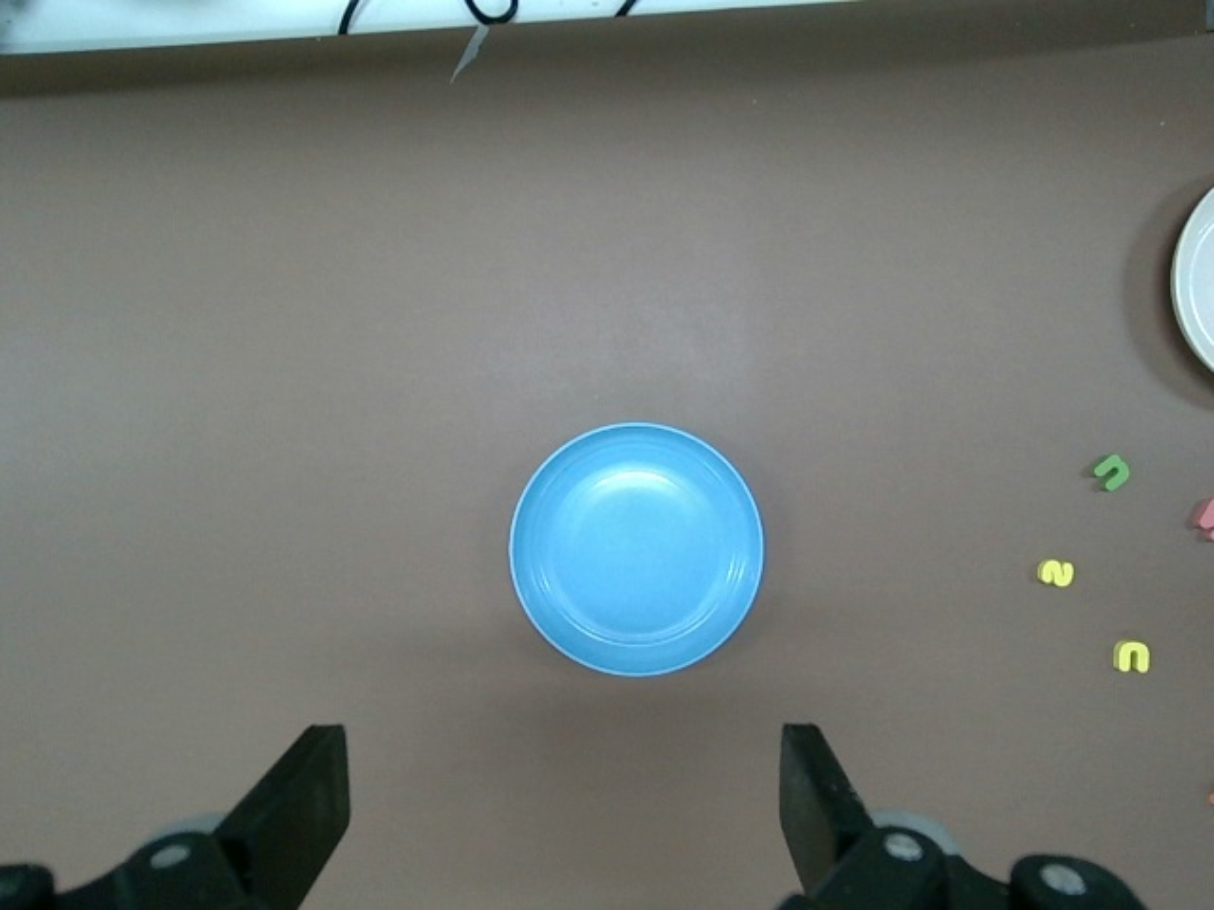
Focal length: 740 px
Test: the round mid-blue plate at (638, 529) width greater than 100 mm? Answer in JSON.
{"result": true}
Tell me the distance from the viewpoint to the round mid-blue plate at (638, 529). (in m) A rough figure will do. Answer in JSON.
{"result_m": 0.59}
